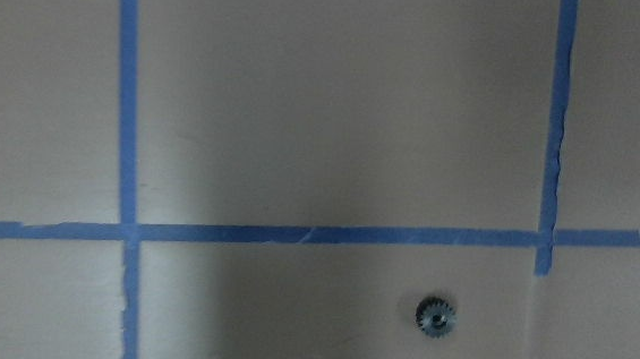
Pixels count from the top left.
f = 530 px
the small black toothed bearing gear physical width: 2.4cm
